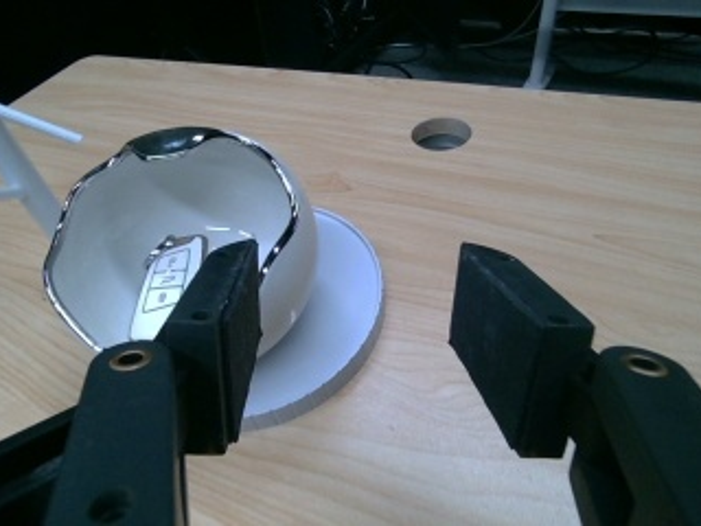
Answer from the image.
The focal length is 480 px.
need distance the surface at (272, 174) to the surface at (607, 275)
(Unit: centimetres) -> 20.3 cm
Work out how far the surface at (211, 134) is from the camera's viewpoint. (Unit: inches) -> 9.1 in
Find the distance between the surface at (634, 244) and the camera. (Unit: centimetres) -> 30.2 cm
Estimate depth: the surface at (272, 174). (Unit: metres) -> 0.239 m
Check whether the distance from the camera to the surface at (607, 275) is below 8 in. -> nope
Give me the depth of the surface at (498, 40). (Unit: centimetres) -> 173.2 cm
